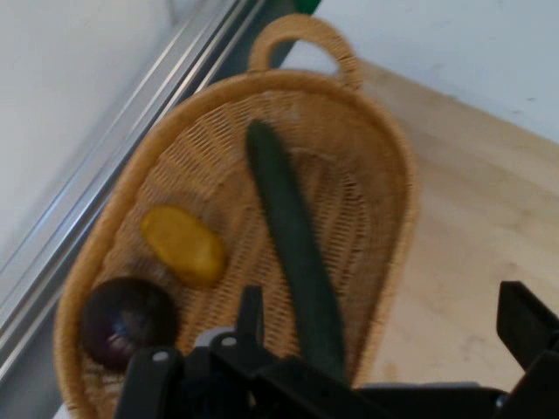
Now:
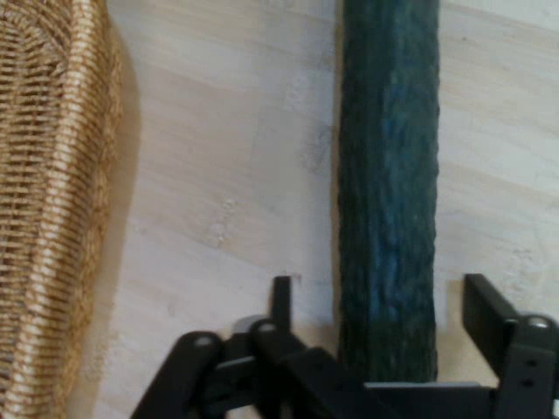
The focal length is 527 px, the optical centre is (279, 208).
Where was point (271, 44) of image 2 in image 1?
[484, 210]
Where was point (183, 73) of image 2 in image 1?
[430, 215]
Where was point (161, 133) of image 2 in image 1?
[413, 245]
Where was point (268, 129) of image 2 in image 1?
[476, 256]
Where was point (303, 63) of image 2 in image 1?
[502, 224]
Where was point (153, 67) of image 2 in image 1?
hidden
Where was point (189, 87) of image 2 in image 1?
[432, 223]
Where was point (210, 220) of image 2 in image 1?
[435, 298]
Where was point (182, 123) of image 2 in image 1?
[426, 242]
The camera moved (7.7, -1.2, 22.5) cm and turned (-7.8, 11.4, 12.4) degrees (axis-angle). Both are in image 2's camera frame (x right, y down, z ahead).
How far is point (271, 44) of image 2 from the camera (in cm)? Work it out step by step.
In image 1: (484, 210)
Lens distortion: small
With the camera's turn undone = (484, 210) rotated by (7.8, -11.4, -12.4) degrees = (361, 109)
Parallax in x = 361 - 271 = 90 px
Pixels from centre = 361 - 279 = 82 px
Depth = (focal length * move right - pixels from centre * move ahead) / parallax = (527 * 7.7 - 82 * 22.5) / 90 = (4057.9 - 1845) / 90 = 2212.9 / 90 = 24.6 cm
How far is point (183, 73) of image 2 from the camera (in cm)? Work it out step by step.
In image 1: (430, 215)
Lens distortion: small
With the camera's turn undone = (430, 215) rotated by (7.8, -11.4, -12.4) degrees = (313, 124)
Parallax in x = 313 - 183 = 130 px
Pixels from centre = 313 - 279 = 34 px
Depth = (focal length * move right - pixels from centre * move ahead) / parallax = (527 * 7.7 - 34 * 22.5) / 130 = (4057.9 - 765) / 130 = 3292.9 / 130 = 25.3 cm
